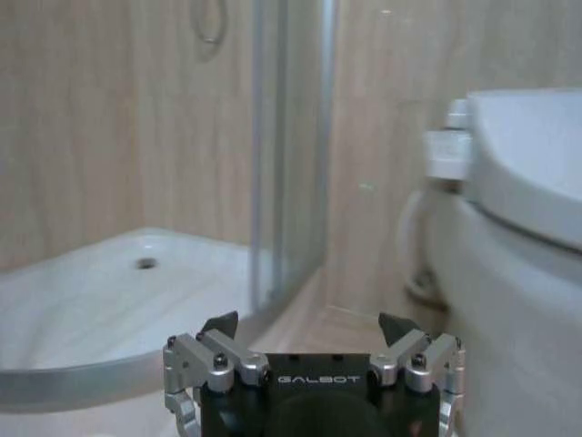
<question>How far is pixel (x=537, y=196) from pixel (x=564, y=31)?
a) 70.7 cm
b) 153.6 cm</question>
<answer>a</answer>
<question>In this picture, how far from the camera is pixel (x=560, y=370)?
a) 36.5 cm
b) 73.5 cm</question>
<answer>a</answer>
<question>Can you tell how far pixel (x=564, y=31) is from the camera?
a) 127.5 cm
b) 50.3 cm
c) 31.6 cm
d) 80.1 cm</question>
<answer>d</answer>
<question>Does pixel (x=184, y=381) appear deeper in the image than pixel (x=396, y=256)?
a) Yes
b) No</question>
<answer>b</answer>
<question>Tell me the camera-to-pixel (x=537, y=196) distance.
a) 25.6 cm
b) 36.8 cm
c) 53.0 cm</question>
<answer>b</answer>
